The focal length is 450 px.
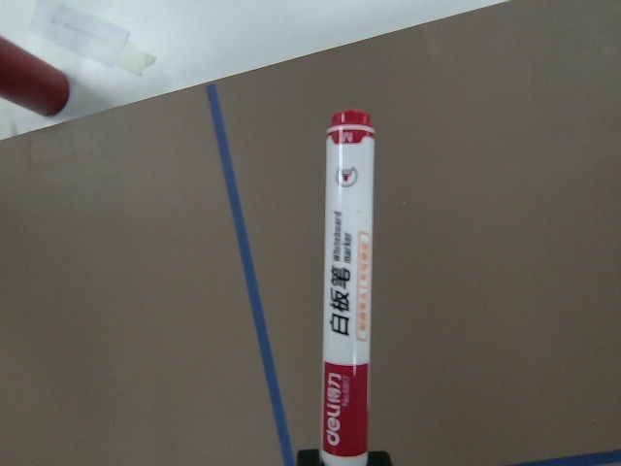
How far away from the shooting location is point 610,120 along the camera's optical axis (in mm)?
374

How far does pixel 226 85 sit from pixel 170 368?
0.893ft

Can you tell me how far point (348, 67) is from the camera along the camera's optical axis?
41.2 cm

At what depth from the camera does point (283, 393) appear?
406 mm

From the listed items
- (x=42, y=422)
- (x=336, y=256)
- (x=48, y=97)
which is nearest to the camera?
(x=336, y=256)

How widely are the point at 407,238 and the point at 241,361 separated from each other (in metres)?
0.19

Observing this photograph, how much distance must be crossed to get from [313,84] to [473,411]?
1.050 ft

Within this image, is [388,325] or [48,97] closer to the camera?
[388,325]

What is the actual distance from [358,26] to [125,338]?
1.310 ft

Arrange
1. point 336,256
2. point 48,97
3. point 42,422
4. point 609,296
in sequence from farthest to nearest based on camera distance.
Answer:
point 48,97 > point 42,422 > point 609,296 > point 336,256

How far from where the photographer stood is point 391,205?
15.77 inches

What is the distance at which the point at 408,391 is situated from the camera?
390 mm

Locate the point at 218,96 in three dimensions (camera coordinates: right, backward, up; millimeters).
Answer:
(-87, -430, 132)

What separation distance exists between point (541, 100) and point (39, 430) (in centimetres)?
56.0

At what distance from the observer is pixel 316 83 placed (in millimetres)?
416

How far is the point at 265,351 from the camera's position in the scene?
0.41 meters

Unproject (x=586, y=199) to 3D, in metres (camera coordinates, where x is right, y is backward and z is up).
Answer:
(0.230, -0.375, 0.030)

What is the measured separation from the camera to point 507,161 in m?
0.39

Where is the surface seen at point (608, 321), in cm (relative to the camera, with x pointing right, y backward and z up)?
(24.4, -36.8, -7.1)

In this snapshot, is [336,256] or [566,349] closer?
[336,256]

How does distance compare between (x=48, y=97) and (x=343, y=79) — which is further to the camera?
(x=48, y=97)

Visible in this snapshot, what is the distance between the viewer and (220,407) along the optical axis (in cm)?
41.4

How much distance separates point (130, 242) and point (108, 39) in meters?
0.27
